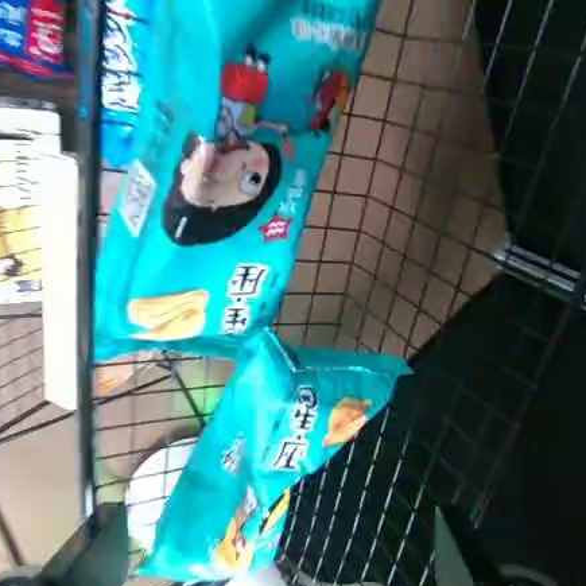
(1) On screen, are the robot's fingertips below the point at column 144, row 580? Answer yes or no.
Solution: no
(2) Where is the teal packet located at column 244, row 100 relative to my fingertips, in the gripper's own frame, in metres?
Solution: left 0.015, up 0.128 and forward 0.037
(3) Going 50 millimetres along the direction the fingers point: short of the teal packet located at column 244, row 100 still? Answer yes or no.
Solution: no
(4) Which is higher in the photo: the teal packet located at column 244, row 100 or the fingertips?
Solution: the teal packet located at column 244, row 100
